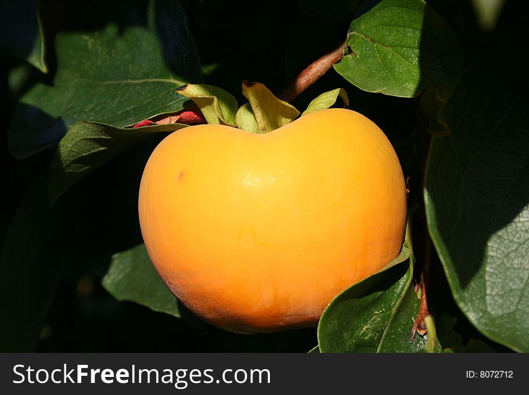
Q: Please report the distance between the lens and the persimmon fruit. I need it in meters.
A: The camera is 0.256 m from the persimmon fruit.
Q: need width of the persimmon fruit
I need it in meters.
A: Around 0.069 m across.
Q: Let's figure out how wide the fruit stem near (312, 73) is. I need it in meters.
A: 0.005 m or so.
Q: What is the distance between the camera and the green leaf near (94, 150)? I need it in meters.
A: About 0.304 m from the camera.
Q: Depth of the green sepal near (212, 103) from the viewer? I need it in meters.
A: Close to 0.289 m.
